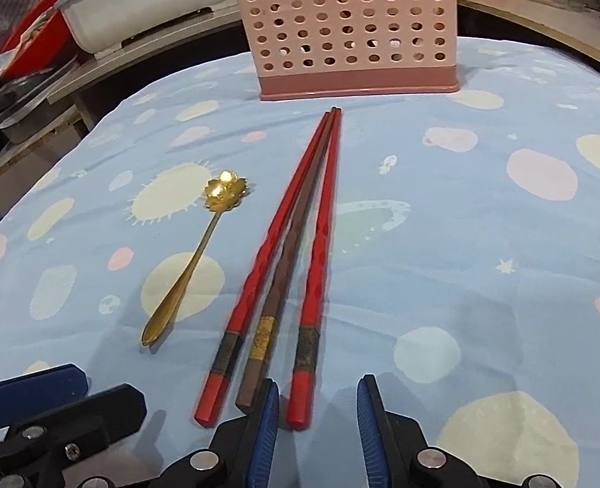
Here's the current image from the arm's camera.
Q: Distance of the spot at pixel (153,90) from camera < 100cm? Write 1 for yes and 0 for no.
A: 1
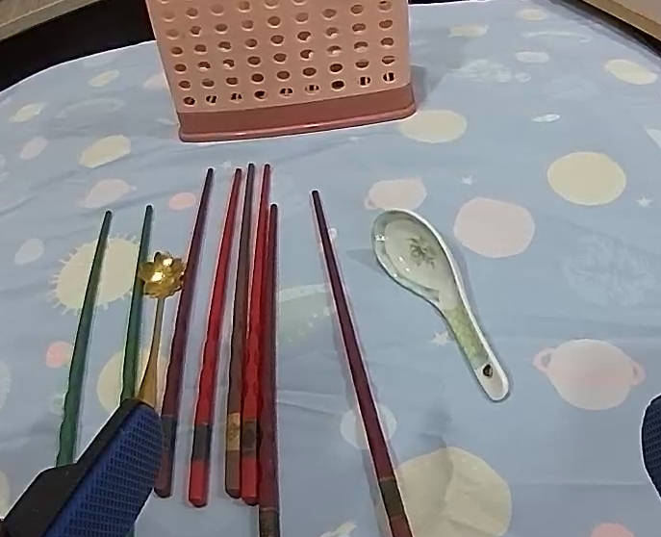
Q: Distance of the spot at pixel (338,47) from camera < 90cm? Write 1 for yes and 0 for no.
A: 1
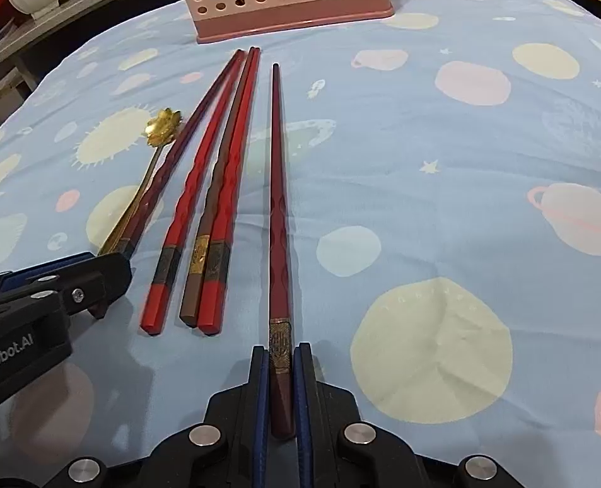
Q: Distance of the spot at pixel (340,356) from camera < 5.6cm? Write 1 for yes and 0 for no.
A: 0
